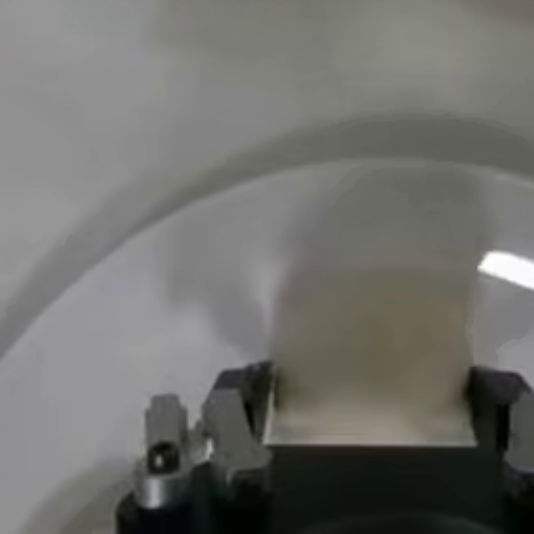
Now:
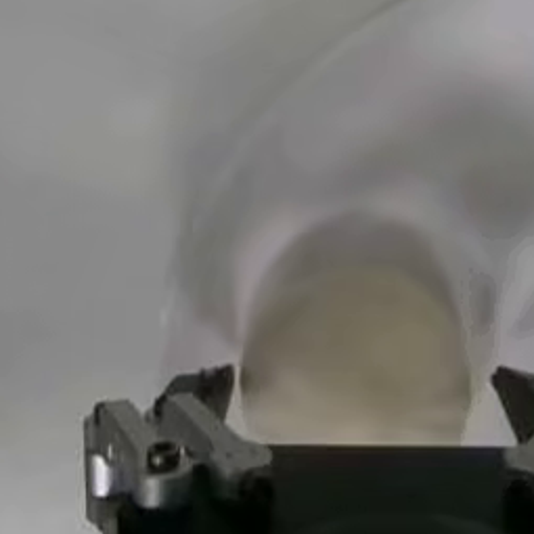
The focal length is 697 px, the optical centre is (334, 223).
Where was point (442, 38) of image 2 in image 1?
[180, 265]
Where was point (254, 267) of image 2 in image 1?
out of view
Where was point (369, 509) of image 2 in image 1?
on the gripper
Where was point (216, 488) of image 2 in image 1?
on the gripper
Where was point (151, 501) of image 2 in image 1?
on the gripper
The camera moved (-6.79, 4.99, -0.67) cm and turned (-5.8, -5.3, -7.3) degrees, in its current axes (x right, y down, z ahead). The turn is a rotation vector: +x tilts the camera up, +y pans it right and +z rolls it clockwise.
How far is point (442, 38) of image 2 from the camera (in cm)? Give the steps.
Match in image 1: (180, 265)
Lens distortion: small
With the camera's turn undone = (180, 265) rotated by (5.8, 5.3, 7.3) degrees = (247, 179)
Disparity in x = 247 − 442 = -195 px
Pixels from centre = 247 − 334 = -87 px
Depth = (focal length × move right − pixels from centre × move ahead) / disparity = (697 × (-6.79) − (-87) × (-0.67)) / (-195) = (-4732.63 − 58.29) / (-195) = -4790.92 / (-195) = 24.6 cm
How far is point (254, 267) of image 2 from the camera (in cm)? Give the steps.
Match in image 1: out of view, so can't triangulate
Estimated depth ≈ 24.9 cm
